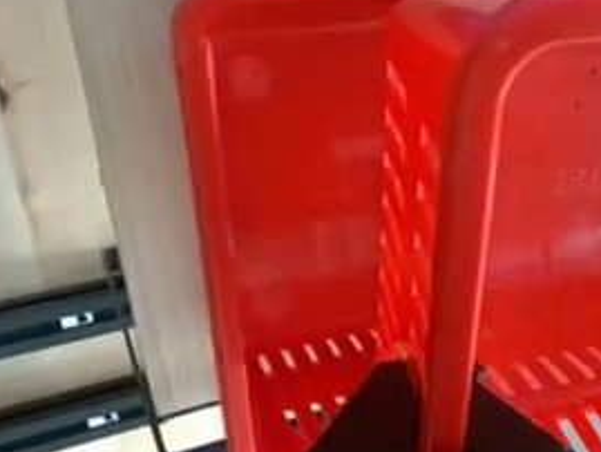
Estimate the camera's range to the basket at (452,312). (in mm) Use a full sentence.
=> In camera coordinates, the basket at (452,312) has a depth of 76 millimeters.
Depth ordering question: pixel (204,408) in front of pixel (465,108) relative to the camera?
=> no
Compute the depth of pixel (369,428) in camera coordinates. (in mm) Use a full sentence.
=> From where the picture was taken, pixel (369,428) is about 80 millimeters away.
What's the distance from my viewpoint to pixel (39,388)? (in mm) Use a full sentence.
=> In camera coordinates, pixel (39,388) has a depth of 359 millimeters.
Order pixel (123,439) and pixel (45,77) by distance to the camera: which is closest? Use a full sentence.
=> From the camera's viewpoint, the closer of pixel (123,439) and pixel (45,77) is pixel (45,77).
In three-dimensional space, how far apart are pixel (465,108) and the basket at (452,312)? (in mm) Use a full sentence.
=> A string stretched from pixel (465,108) to the basket at (452,312) would measure 21 millimeters.
